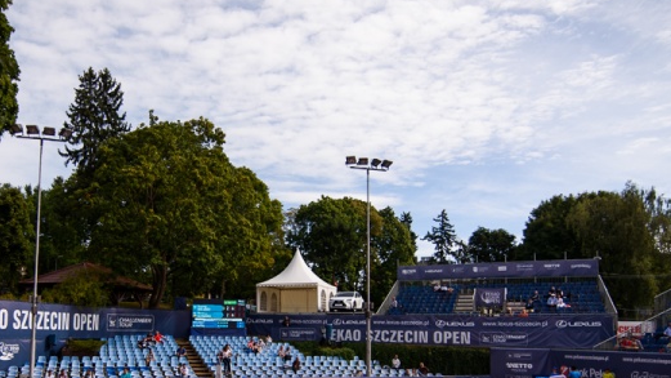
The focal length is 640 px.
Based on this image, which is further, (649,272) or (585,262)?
(649,272)

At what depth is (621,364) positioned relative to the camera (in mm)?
32204

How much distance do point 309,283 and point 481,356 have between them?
1709cm

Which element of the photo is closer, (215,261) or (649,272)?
(215,261)

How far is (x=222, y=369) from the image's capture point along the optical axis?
3102 centimetres

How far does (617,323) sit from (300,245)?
135ft

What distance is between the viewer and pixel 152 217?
4041 cm

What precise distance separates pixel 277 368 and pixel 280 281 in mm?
16667

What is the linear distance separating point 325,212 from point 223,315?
1296 inches

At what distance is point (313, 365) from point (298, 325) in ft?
20.8

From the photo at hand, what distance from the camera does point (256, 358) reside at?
37.9 m

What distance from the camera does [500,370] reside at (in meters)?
36.8

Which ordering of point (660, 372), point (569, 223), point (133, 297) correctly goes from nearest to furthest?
1. point (660, 372)
2. point (133, 297)
3. point (569, 223)

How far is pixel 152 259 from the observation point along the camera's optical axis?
40637 millimetres

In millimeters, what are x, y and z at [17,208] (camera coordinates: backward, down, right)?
(-59499, 1791, -31390)

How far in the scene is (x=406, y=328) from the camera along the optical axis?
133ft

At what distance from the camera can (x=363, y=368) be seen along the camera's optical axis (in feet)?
127

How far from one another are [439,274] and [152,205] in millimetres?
22271

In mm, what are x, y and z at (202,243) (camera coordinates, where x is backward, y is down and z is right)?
(-41653, 3602, -8863)

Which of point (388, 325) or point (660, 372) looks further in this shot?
point (388, 325)

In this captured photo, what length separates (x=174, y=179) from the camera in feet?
139

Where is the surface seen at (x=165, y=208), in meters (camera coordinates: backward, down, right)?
(-41.83, 1.28, -11.44)

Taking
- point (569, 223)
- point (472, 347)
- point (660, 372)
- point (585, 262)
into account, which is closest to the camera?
point (660, 372)
